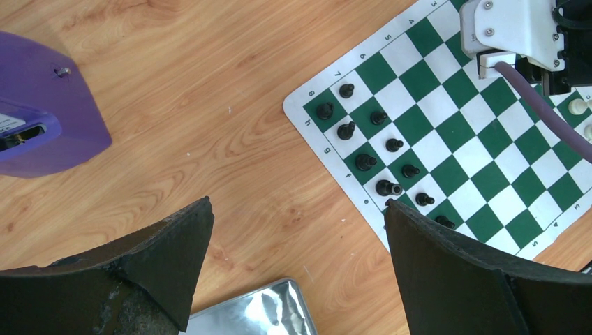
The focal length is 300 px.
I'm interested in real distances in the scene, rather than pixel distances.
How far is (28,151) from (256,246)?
0.715 ft

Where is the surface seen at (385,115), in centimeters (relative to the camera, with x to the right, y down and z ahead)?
(9.3, -6.1, 33.5)

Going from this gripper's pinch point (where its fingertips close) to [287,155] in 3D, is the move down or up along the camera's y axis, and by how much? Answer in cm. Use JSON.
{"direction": "up", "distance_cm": 3.3}

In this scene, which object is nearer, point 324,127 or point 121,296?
point 121,296

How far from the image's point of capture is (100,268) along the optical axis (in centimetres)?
6.7

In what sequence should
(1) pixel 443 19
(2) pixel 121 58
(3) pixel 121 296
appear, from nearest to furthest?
(3) pixel 121 296, (2) pixel 121 58, (1) pixel 443 19

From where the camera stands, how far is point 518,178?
366 mm

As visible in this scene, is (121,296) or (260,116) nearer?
(121,296)

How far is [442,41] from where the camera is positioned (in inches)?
14.00

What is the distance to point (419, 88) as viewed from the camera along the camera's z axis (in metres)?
0.351

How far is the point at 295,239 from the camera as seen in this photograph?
335 mm

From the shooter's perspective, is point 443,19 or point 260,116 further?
point 443,19

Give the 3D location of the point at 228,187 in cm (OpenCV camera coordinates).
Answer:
(-7.9, 1.8, 32.6)

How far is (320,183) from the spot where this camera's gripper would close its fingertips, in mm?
190

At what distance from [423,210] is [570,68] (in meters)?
0.186

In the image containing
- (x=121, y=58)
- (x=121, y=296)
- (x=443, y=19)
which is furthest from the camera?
(x=443, y=19)

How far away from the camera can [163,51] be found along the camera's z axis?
31.9cm

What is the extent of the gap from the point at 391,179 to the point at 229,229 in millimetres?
190

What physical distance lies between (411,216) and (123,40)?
1.113 feet

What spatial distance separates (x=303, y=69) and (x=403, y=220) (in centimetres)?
25.5

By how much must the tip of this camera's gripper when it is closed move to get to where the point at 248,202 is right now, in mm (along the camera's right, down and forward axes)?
(-56, 18, 179)

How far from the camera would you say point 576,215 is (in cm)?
37.5

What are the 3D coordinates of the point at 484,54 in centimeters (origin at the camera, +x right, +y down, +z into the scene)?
(14.2, -8.9, 23.1)

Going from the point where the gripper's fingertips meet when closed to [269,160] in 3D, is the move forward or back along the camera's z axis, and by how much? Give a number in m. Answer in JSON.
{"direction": "forward", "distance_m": 0.182}

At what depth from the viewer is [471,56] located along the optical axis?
245mm

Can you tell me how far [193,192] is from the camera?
322 millimetres

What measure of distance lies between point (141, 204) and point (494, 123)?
1.364 ft
